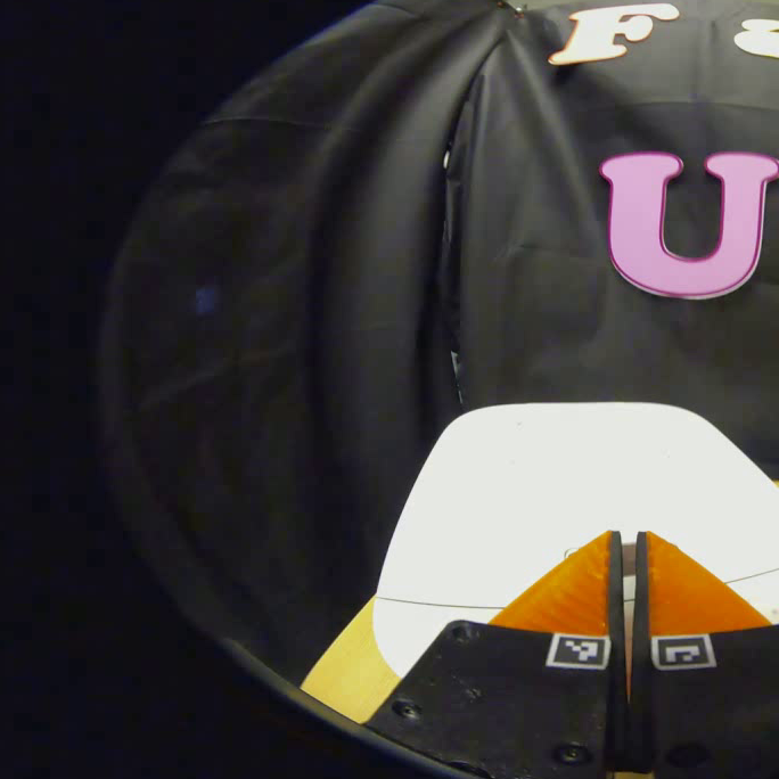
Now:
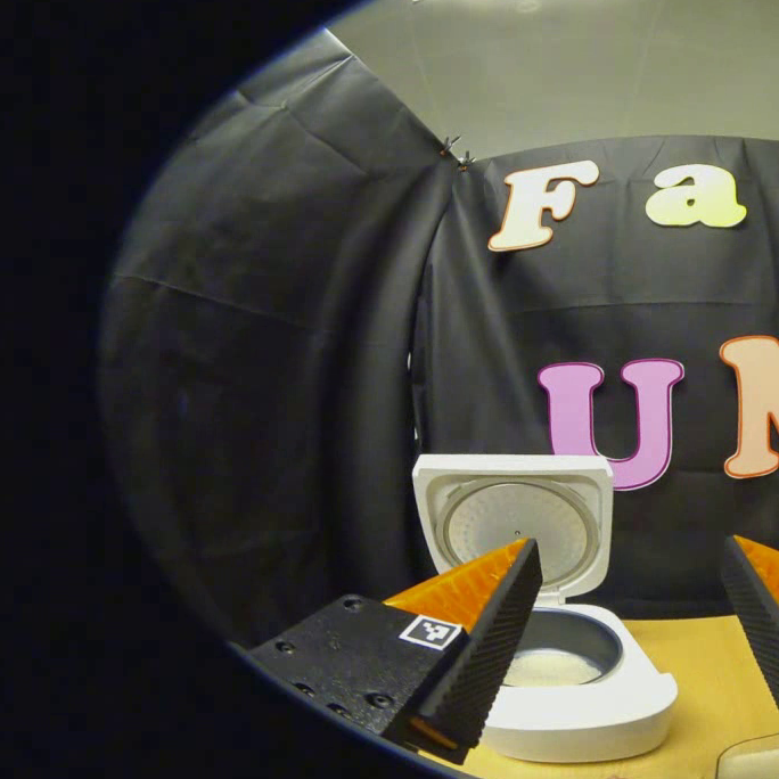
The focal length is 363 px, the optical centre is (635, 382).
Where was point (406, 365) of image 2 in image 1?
[441, 162]
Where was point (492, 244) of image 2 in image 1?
[554, 59]
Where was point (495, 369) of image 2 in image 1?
[549, 162]
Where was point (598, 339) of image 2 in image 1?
[678, 135]
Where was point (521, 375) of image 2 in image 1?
[579, 168]
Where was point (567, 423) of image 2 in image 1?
[632, 214]
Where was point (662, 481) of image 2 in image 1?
[744, 290]
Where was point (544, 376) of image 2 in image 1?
[609, 167]
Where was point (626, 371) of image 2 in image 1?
[712, 163]
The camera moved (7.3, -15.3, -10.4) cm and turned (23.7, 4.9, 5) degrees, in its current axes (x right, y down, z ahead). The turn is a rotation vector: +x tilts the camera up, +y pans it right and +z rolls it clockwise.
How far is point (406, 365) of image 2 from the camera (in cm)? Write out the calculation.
Same point in image 1: (441, 162)
Lens distortion: too large to triangulate
Estimated depth ≈ 67.0 cm
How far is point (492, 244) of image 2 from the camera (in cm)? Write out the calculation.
Same point in image 1: (554, 59)
Lens distortion: too large to triangulate
Estimated depth ≈ 81.7 cm
